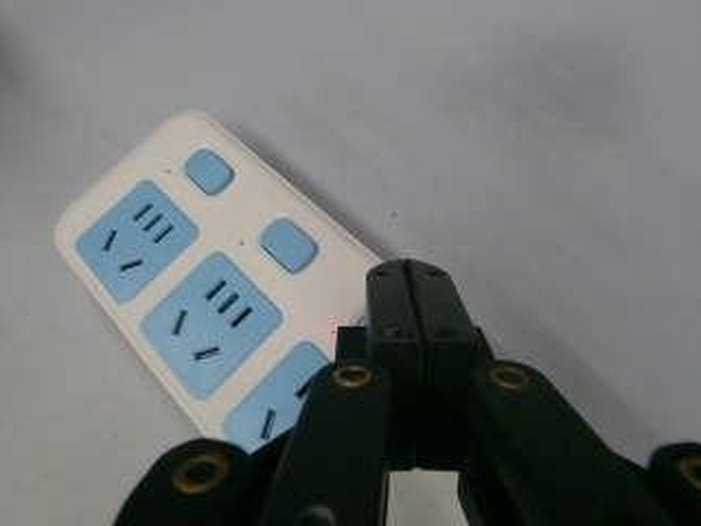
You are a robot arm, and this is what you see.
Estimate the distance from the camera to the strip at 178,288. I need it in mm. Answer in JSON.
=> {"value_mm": 148}
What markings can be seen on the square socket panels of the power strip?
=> Dark, narrow plug slots
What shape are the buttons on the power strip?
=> They are squarish with rounded corners.
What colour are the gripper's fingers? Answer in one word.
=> Black
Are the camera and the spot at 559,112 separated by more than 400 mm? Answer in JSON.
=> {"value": false}
